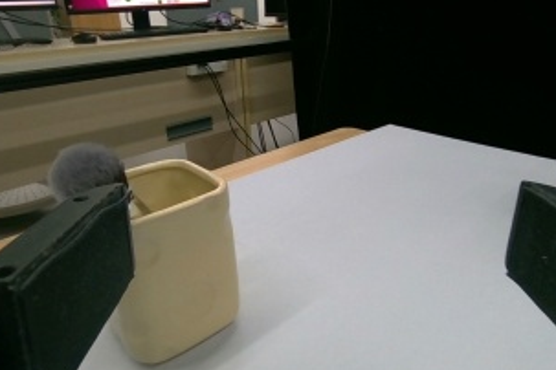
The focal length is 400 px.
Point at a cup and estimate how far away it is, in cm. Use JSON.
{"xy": [178, 259], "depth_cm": 23.9}
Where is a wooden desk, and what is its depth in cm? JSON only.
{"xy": [72, 92], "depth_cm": 132.6}
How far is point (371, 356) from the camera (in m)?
0.259
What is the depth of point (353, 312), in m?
0.297
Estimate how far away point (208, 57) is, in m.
1.270
